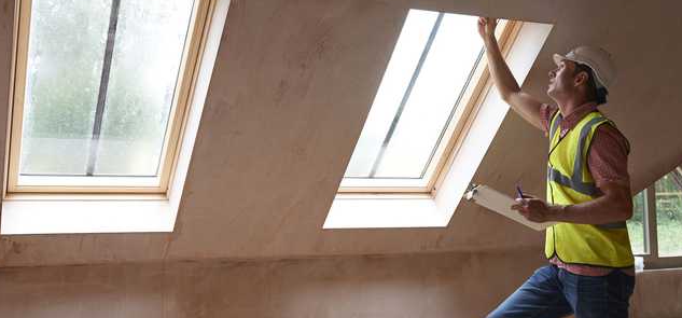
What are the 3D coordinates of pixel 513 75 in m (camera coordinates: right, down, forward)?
(0.75, -0.36, 3.15)

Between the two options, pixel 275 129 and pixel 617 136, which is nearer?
pixel 617 136

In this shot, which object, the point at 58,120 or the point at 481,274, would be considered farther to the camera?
the point at 481,274

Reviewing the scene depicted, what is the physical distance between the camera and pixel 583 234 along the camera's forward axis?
100.0 inches

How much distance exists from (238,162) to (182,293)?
0.76m

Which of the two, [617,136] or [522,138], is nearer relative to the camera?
[617,136]

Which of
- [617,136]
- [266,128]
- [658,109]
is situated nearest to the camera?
[617,136]

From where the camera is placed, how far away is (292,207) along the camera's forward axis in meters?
3.32

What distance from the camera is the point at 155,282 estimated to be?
333cm

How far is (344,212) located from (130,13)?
1434mm

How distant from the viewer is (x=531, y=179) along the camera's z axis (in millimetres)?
3752

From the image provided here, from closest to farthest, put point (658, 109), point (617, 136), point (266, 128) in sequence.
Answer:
point (617, 136)
point (266, 128)
point (658, 109)

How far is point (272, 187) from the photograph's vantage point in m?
3.20

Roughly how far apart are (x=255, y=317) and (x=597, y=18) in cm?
205

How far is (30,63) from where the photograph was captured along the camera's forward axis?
110 inches

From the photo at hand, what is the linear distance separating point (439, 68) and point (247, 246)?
1229 millimetres

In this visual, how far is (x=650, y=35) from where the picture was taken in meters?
3.07

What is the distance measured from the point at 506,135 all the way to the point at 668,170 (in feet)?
4.50

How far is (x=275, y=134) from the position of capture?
298 cm

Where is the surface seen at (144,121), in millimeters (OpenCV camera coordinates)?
(-837, -162, 3156)

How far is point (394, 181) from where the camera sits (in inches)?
150

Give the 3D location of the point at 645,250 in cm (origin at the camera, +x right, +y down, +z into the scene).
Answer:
(247, 74, 584)

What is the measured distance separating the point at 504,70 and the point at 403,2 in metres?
0.67
